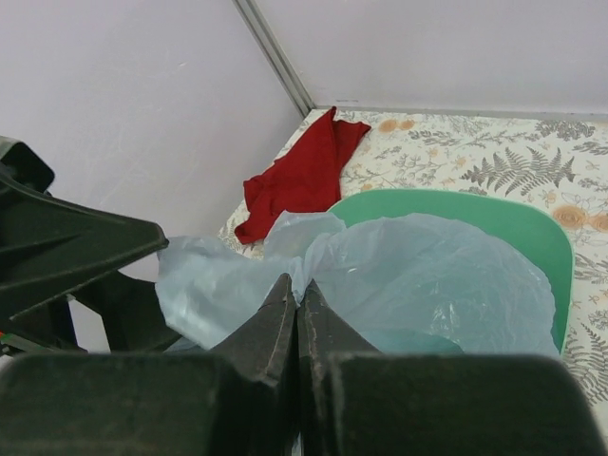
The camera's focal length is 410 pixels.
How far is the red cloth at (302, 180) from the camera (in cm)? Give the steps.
Actual span ≈ 34.5 cm
Edge pixels: (237, 237), (367, 125)
Span in the image = √((367 − 237)² + (237 − 125)²) = 172 px
Distance = focal length × actual span / span in the image = 410 × 34.5 / 172 = 82.2 cm
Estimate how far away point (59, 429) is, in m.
0.03
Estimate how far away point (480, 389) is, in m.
0.03
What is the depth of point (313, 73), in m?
0.92
